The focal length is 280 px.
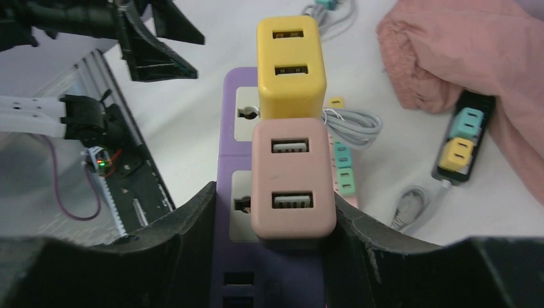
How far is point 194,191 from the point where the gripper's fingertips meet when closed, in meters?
0.46

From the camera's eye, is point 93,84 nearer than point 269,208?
No

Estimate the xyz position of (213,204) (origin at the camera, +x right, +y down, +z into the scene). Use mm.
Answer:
(-25, 22, 121)

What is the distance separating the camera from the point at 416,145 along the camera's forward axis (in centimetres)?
48.9

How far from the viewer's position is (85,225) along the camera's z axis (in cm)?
61.5

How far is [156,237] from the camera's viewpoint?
75mm

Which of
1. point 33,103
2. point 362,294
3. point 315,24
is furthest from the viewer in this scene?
point 33,103

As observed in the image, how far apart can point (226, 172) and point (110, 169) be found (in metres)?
0.61

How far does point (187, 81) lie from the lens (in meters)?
0.66

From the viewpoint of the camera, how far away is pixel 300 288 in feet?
0.36

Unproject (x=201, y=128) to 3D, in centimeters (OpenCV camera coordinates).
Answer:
(-15.2, -5.8, 61.3)

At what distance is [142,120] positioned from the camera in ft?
2.17

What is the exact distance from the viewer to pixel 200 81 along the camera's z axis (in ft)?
2.13

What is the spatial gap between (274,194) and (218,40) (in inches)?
25.85

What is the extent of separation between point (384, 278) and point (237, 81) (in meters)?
0.12

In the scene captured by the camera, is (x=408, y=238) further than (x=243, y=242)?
No

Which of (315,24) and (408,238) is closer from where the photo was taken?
(408,238)

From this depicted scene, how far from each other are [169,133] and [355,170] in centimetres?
41.5

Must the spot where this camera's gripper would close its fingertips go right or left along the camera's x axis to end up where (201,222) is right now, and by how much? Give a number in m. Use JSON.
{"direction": "left", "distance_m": 0.023}

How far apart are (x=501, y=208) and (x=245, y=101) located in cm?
48.6

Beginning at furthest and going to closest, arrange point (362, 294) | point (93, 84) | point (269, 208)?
point (93, 84) → point (269, 208) → point (362, 294)

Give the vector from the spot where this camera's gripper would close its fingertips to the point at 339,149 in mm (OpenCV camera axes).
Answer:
(112, -26, 299)

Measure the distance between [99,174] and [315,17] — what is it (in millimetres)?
604

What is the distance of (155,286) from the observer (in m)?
0.06

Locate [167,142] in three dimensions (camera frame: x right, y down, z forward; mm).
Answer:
(-233, -29, 626)

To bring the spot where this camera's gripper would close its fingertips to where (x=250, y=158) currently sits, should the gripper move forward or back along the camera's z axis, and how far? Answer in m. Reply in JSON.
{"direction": "back", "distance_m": 0.018}

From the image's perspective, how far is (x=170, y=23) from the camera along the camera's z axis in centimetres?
42.5
